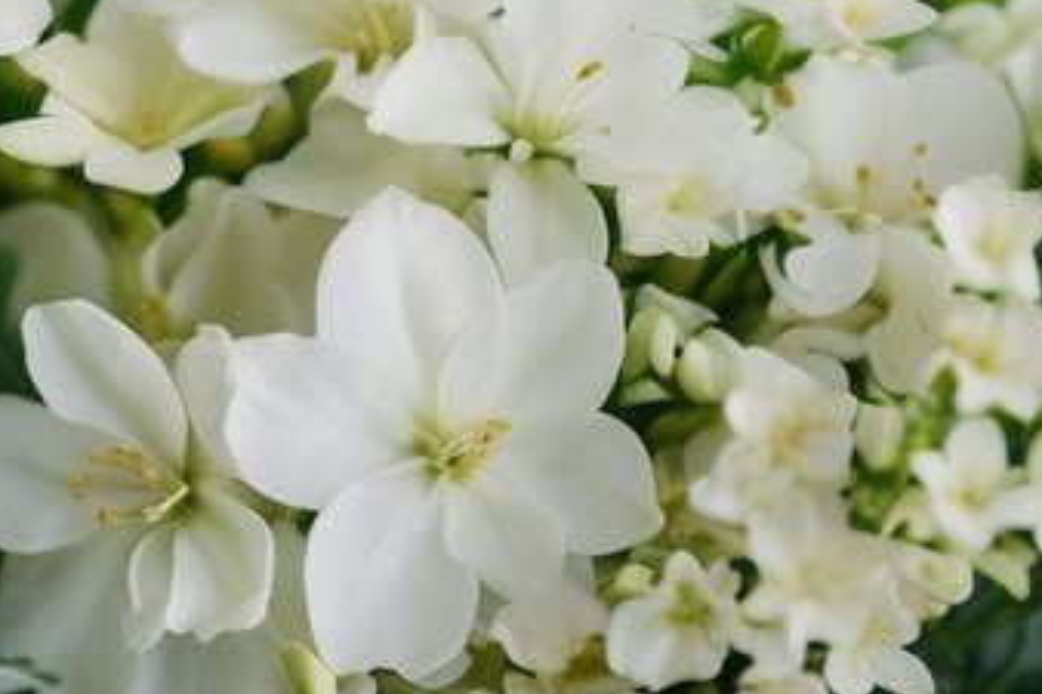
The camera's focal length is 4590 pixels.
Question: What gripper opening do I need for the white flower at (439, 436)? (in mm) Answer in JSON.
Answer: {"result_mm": 61}

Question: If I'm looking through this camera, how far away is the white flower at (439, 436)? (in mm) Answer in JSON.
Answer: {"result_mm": 608}

